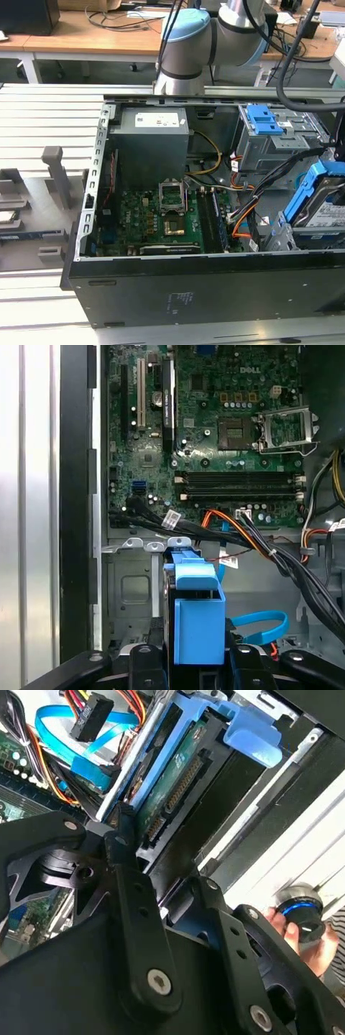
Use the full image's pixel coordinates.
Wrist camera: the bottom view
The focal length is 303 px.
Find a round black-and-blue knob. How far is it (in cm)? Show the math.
Position in the image: (296, 908)
Endpoints: (287, 887), (319, 937)
Size in the image = sqrt((319 - 287)^2 + (937 - 887)^2) = 59 px
Actual size: about 7.6 cm
Distance = focal length * actual size / size in the image = 303 * 7.6 / 59 = 39.0 cm
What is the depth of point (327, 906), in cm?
43.7
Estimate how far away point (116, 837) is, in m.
0.12
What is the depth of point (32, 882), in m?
0.10
